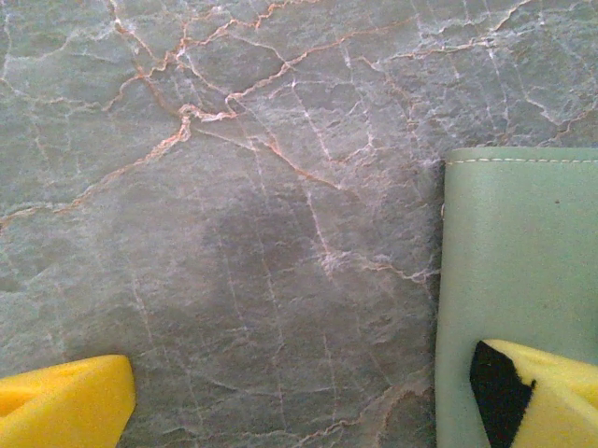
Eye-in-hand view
forward TCP travel left to the wallet at pixel (x=519, y=261) (meters) = 0.009
TCP correction for the wallet at pixel (x=519, y=261) (meters; use signs: + is left and up) = (-0.054, 0.024)
